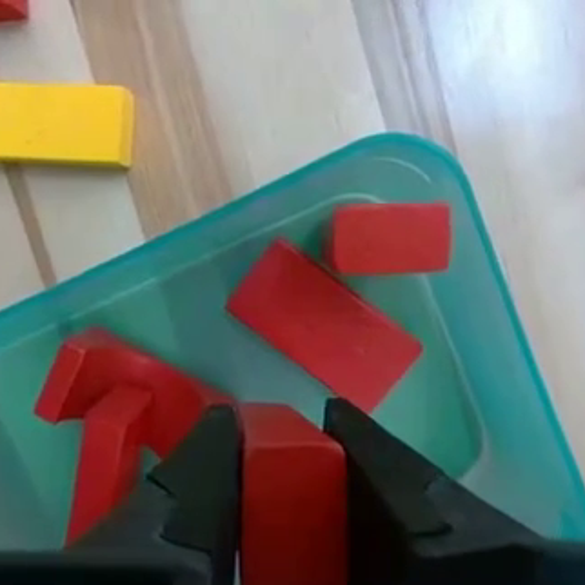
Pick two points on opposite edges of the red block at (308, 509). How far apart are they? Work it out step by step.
Real size ~ 1.4 cm
Endpoints: (243, 511), (346, 508)
Size in pixels = sqrt((346 - 243)**2 + (511 - 508)**2) = 103 px
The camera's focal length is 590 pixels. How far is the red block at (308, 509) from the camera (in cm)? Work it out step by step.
Distance = focal length * real size / size in pixels = 590 * 1.4 / 103 = 8.0 cm
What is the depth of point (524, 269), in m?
0.19
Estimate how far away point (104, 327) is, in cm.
21.8
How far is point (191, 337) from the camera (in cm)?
21.4
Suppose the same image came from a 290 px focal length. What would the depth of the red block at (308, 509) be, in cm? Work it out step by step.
Distance = focal length * real size / size in pixels = 290 * 1.4 / 103 = 3.9 cm
